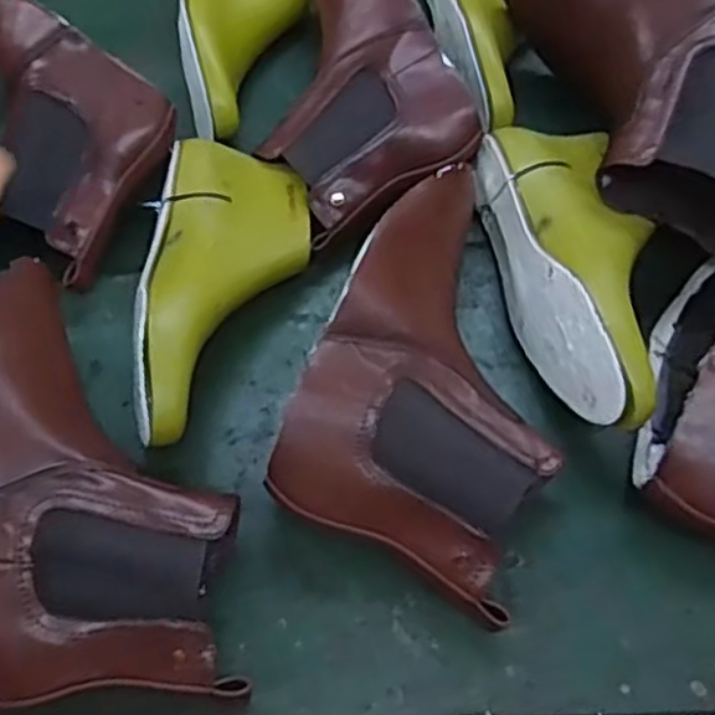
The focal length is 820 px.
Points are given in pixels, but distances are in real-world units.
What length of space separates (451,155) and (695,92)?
16.0 centimetres

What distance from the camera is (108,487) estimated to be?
0.452 meters

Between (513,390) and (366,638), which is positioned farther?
(513,390)

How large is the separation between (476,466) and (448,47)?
1.136 feet

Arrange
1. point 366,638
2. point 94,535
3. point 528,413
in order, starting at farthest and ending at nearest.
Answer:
point 528,413 → point 366,638 → point 94,535

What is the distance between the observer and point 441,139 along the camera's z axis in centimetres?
58.2

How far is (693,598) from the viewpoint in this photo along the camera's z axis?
19.71 inches

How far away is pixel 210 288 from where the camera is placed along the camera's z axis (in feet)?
1.728

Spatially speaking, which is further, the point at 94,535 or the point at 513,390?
the point at 513,390

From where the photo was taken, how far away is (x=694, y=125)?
1.708ft

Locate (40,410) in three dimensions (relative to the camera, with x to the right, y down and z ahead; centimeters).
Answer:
(-18.4, 3.0, 46.3)

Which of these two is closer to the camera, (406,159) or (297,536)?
(297,536)

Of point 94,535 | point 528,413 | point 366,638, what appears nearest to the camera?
point 94,535

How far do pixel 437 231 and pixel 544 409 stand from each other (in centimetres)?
13.4

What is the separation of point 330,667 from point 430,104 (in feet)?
1.230

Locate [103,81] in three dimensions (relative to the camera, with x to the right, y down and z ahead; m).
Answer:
(-0.185, -0.201, 0.569)

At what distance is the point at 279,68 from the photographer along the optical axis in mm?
690

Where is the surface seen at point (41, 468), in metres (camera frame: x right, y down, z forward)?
(-0.175, 0.061, 0.446)

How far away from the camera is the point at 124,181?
57.3 centimetres

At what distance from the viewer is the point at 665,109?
1.751ft

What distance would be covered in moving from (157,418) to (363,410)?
0.123 m

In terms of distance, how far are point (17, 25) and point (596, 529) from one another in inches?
20.92

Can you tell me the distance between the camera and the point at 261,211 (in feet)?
1.890
